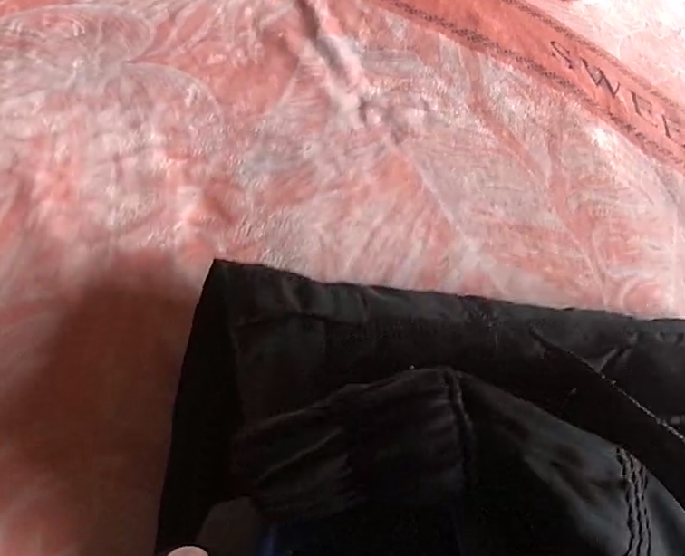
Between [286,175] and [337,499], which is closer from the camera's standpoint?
[337,499]

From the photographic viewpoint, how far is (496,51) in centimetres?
40.4

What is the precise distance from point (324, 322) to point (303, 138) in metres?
0.147

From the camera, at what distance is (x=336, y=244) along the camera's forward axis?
10.59 inches

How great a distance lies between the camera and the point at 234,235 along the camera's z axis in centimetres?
25.9

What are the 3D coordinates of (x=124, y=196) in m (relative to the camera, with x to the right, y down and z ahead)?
(-0.106, -0.040, 0.254)

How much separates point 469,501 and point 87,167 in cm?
24.1

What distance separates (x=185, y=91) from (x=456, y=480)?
272 millimetres

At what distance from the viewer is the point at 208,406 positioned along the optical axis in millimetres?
177

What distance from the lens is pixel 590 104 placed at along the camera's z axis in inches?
15.84

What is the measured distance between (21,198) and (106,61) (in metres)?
0.113

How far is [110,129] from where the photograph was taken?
0.898 ft

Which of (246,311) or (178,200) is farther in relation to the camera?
(178,200)

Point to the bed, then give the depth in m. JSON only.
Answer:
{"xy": [14, 202], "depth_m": 0.235}

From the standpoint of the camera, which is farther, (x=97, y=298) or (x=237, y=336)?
(x=97, y=298)

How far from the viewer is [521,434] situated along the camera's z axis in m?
0.107

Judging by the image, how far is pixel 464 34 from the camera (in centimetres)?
40.6

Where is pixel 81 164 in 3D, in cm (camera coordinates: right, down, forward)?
(-13.3, -5.9, 25.7)
